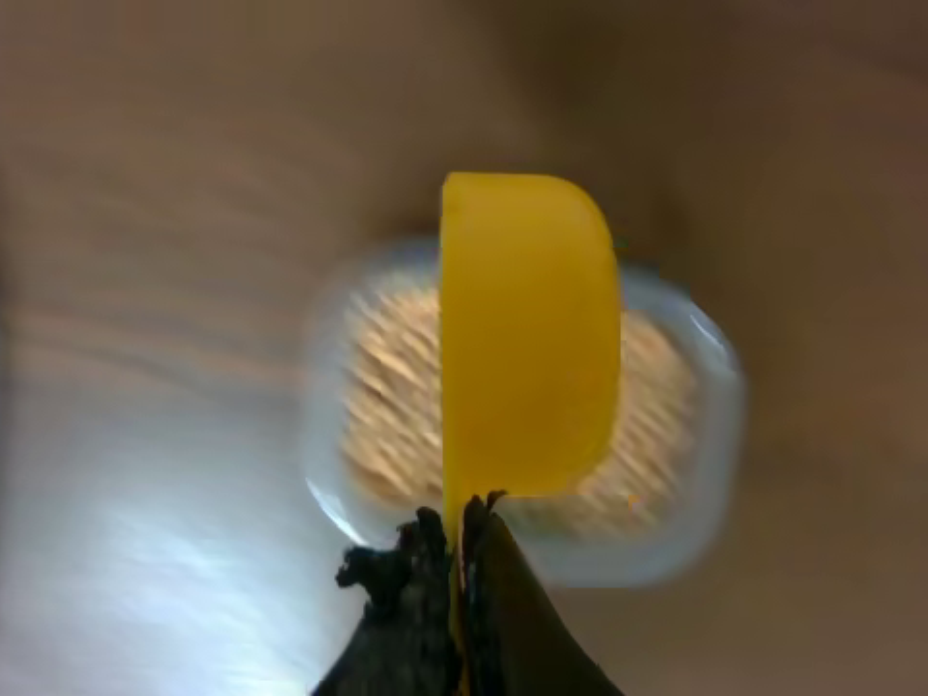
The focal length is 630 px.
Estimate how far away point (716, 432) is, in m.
0.252
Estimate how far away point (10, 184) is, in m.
0.273
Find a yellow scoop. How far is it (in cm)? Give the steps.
Location: (526, 267)
Edges: (440, 354), (618, 350)
Size in the image = √((618 - 440)² + (354 - 350)²) = 178 px
Actual size ≈ 2.9 cm
Depth = focal length × actual size / size in the image = 630 × 2.9 / 178 = 10.3 cm
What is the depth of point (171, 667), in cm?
30.7
